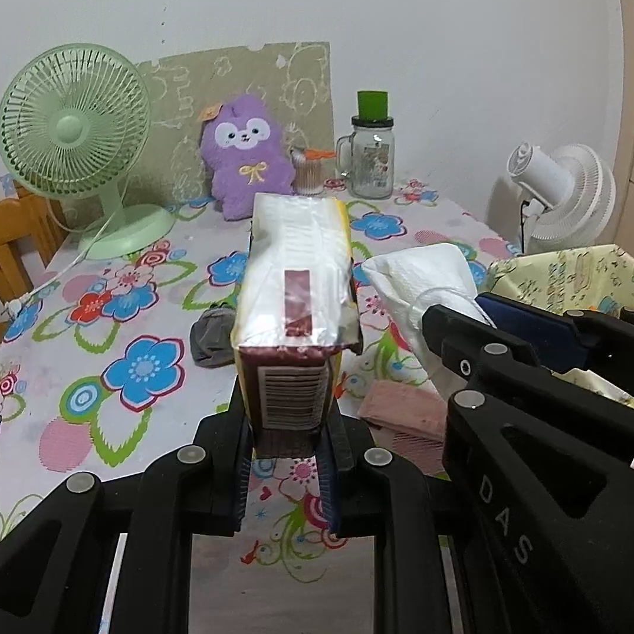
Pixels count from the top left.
how wide the plastic-wrapped tissue pack is, in cm? Just the number. 2.3
Camera distance of the floral table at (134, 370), in cm? Just the number. 32.2
Is it the plastic-wrapped tissue pack or the pink cloth that's farther from the camera? pink cloth
